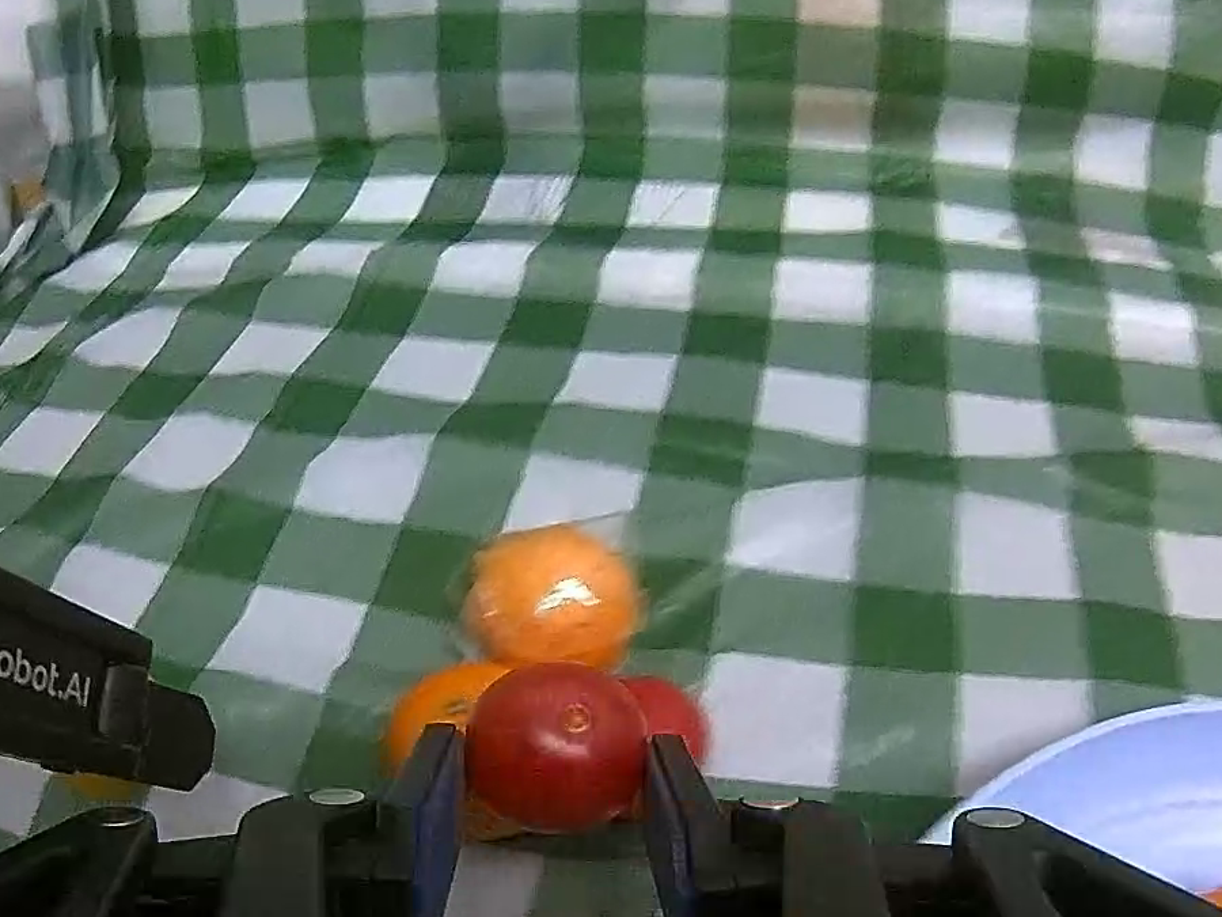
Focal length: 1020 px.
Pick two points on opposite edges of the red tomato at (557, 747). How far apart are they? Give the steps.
Physical span ~ 2.5 cm
Endpoints: (557, 663), (557, 833)
Apparent span = 833 - 663 = 170 px
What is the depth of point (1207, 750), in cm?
18.4
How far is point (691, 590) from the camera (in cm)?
25.5
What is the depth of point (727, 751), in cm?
22.5
